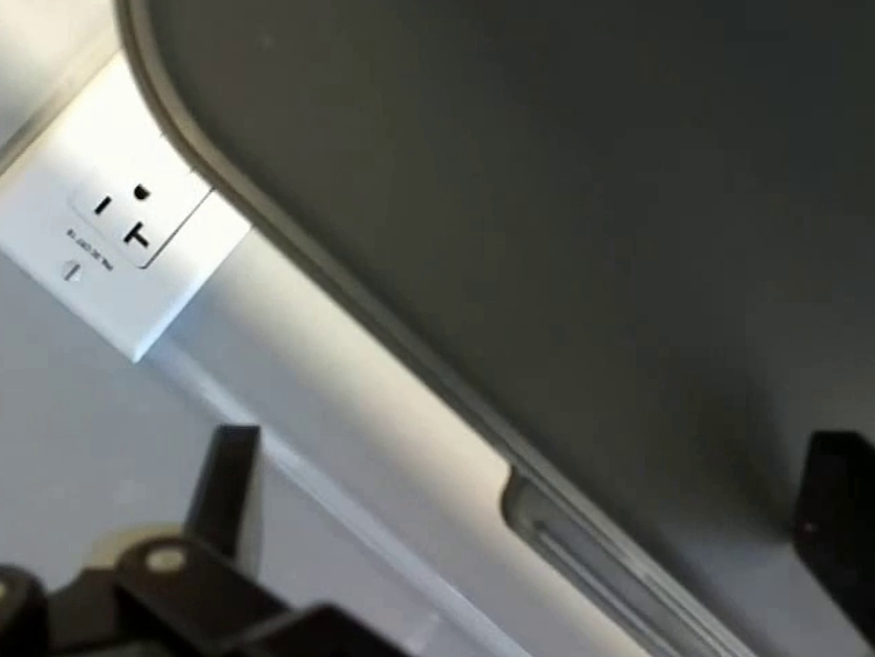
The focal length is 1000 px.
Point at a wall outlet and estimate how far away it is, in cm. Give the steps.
Location: (97, 209)
Endpoints: (41, 135), (202, 281)
Apparent size = √((202 − 41)² + (281 − 135)²) = 217 px
True size ≈ 6.8 cm
Depth = focal length × true size / apparent size = 1000 × 6.8 / 217 = 31.3 cm
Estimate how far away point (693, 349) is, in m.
0.17
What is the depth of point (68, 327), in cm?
32.1
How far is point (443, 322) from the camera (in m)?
0.16
